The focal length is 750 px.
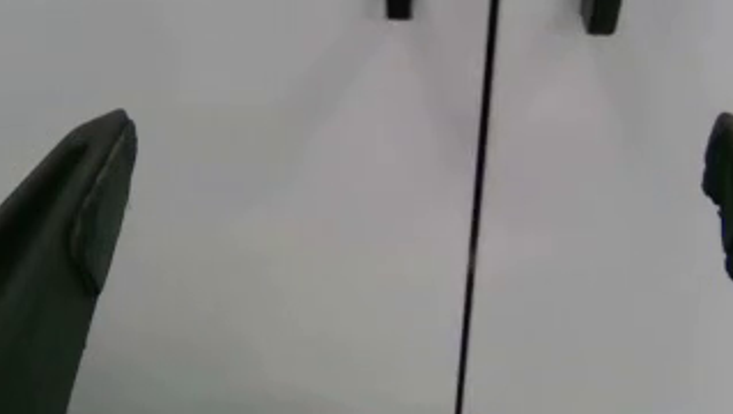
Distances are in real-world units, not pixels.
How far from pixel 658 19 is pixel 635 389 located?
9.72 inches

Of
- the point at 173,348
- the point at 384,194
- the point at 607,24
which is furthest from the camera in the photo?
the point at 173,348

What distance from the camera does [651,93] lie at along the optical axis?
0.32 metres

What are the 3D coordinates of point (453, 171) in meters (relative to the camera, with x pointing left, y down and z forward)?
(-0.043, -0.018, 0.367)

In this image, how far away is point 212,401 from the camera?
532 millimetres

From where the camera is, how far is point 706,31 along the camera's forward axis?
0.30m

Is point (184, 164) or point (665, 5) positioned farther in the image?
point (184, 164)

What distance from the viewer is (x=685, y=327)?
0.41 meters

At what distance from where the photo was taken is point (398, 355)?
0.47 meters

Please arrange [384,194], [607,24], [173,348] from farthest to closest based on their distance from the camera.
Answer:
[173,348] → [384,194] → [607,24]

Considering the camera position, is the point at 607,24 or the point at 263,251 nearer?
the point at 607,24

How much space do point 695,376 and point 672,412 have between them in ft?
0.12

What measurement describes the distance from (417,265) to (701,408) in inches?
7.95

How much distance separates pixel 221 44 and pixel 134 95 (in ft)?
0.18

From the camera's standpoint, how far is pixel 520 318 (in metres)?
0.43

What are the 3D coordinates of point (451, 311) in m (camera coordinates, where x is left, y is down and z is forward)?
(-0.049, 0.059, 0.434)

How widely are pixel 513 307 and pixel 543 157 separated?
10.6cm

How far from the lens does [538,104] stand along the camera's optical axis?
33.4 centimetres

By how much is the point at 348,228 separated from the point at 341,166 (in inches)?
1.64

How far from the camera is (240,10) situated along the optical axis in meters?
0.32

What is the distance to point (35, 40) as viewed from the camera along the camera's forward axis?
0.35 metres

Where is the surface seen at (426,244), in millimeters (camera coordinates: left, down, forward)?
(-32, 20, 403)

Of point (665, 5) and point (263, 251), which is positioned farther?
point (263, 251)
